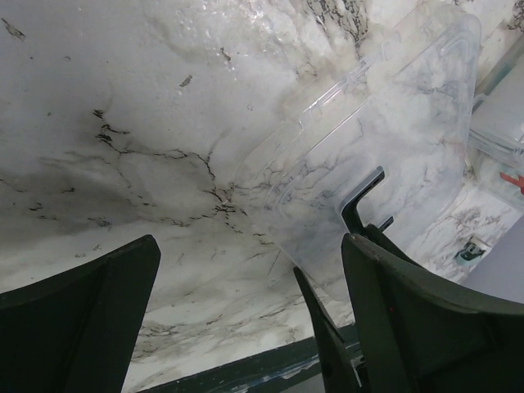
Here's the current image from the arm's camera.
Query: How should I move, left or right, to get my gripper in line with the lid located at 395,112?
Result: Right.
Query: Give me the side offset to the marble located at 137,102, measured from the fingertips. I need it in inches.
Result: Left 1.7 in.
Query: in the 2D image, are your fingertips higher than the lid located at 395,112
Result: No.
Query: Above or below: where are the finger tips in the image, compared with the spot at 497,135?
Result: Below.
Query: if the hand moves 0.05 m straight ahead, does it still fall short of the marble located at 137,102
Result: No.
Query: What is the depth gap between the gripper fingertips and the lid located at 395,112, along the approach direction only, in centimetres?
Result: 10.4 cm.
